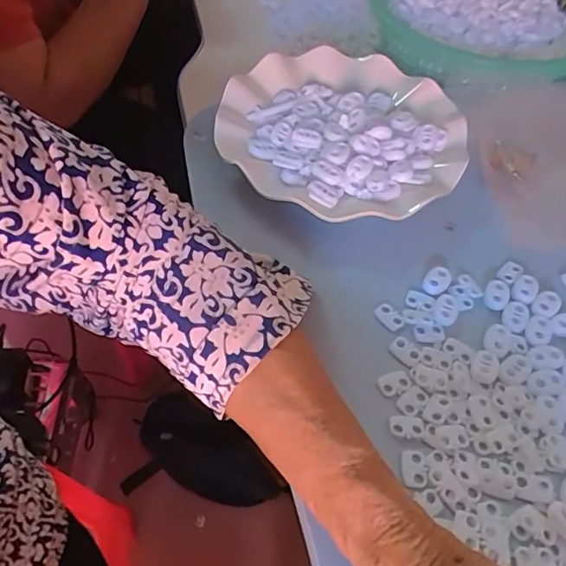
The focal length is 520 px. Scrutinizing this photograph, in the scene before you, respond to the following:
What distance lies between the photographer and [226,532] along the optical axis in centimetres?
92.6

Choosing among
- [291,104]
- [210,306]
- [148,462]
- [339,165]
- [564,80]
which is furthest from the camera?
[148,462]

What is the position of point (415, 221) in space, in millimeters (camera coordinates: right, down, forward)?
(89, -41, 349)

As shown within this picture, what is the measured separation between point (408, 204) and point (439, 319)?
8.1cm

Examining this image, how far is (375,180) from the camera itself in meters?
0.354

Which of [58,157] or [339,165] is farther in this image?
[339,165]

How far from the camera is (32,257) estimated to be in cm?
24.8

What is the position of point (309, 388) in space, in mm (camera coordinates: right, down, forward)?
(12, 49, 242)

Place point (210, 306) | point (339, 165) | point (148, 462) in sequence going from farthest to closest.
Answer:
1. point (148, 462)
2. point (339, 165)
3. point (210, 306)

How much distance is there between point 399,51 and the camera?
53.9 centimetres

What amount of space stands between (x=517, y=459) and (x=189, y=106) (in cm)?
48.6

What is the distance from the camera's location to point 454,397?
0.291m

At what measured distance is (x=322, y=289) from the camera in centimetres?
33.0

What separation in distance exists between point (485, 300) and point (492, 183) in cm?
10.3

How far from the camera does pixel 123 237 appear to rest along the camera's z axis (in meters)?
0.265

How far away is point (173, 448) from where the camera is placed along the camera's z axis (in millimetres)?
972

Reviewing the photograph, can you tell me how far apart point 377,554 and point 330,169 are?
245mm

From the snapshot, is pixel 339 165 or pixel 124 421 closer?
pixel 339 165

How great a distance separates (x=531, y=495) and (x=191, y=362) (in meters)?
0.184

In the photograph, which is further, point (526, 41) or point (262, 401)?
point (526, 41)

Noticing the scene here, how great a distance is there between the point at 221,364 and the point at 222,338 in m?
0.012

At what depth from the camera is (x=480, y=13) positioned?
21.19 inches

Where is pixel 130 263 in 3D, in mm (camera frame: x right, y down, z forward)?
(-79, -10, 268)
